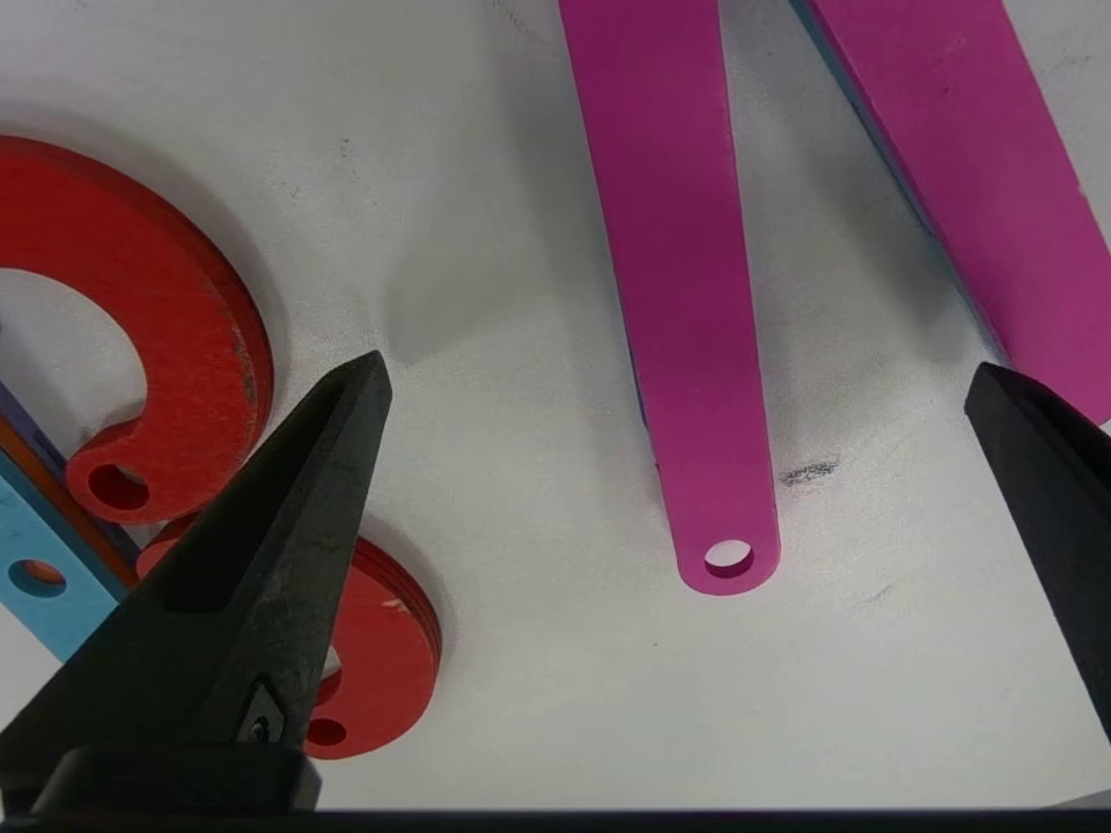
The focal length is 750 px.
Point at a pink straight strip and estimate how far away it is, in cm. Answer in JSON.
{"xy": [642, 42], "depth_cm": 9.5}
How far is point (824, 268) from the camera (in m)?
0.125
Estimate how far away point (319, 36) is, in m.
0.104
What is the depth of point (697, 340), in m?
0.118
